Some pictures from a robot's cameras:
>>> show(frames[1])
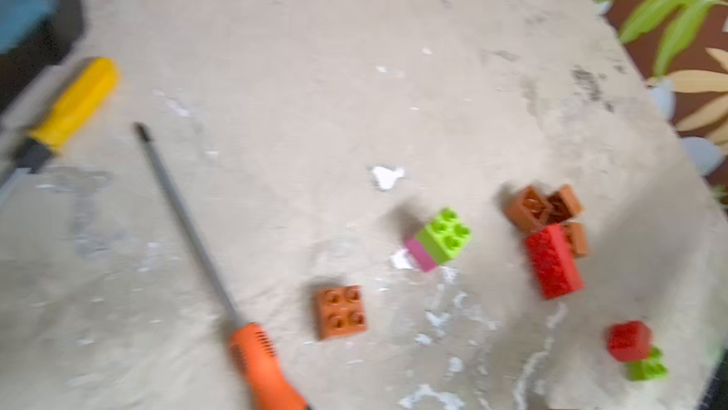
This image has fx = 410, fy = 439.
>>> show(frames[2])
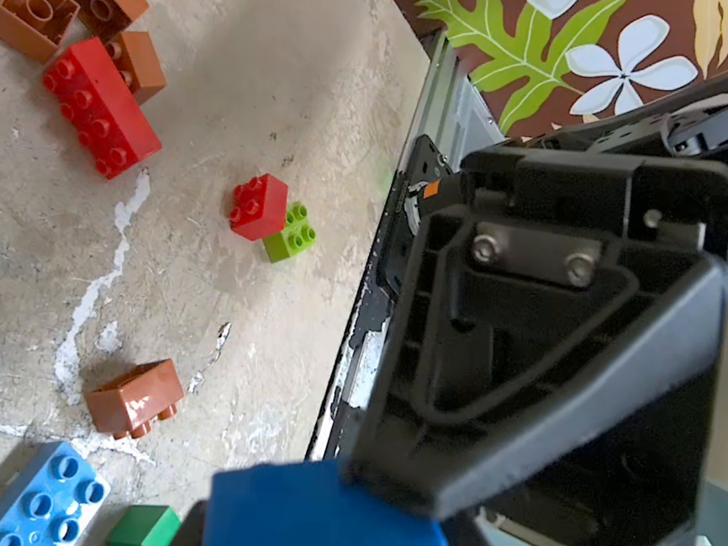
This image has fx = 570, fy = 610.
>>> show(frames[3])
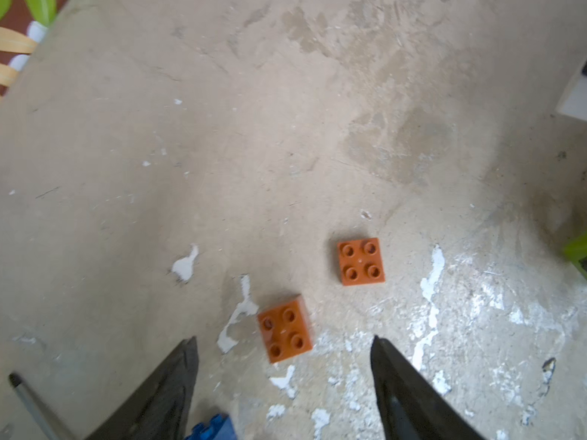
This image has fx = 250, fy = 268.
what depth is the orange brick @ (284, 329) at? 17.2 centimetres
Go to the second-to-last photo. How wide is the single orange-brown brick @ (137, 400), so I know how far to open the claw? 2.7 centimetres
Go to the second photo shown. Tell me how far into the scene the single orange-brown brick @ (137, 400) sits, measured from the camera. 26.2 centimetres
